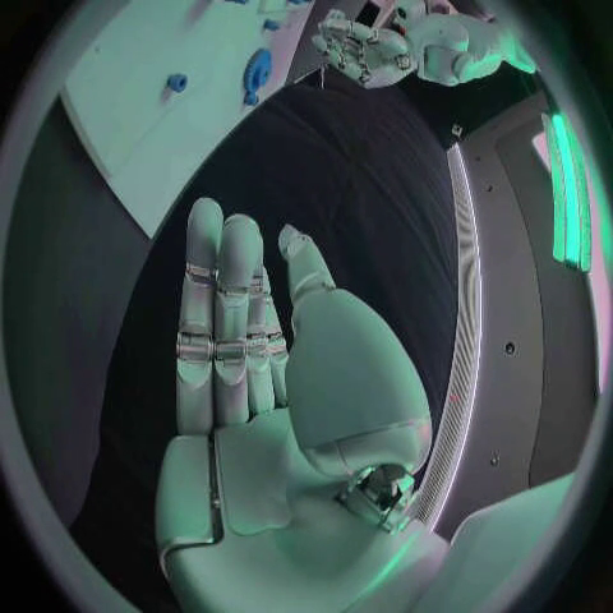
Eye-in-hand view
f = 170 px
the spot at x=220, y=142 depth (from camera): 199 millimetres
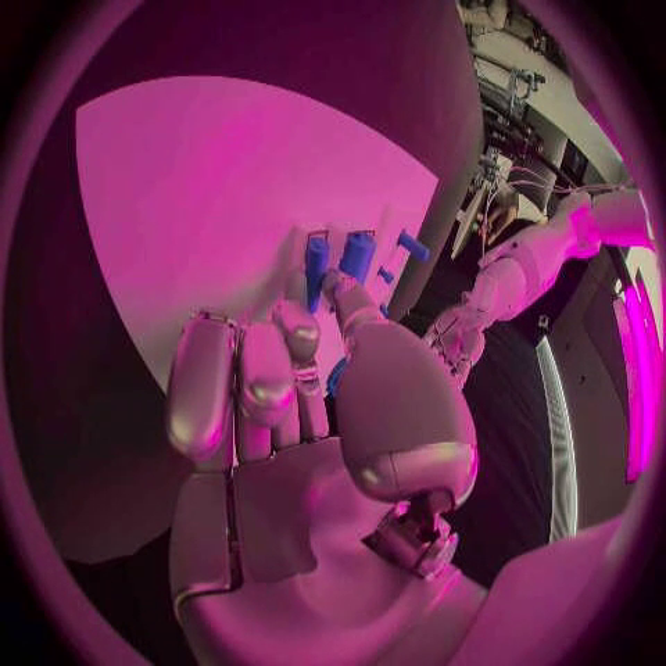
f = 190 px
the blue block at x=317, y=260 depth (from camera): 119 millimetres
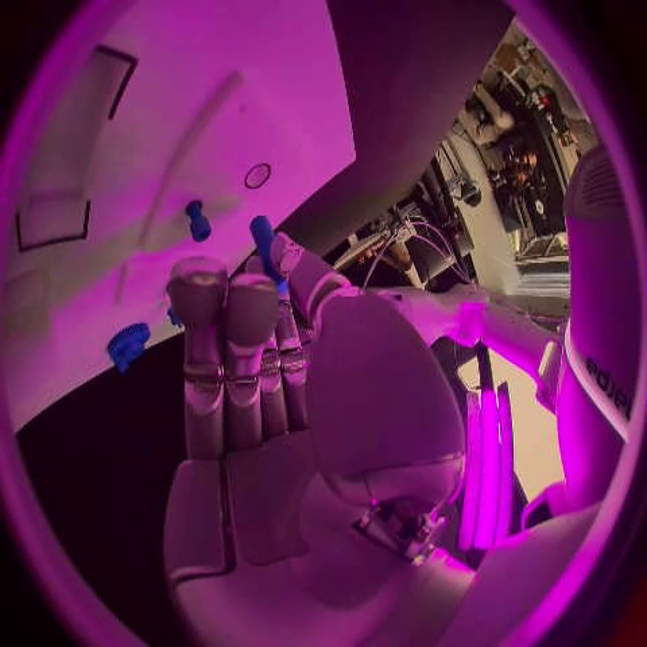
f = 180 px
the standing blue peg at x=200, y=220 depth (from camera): 97 millimetres
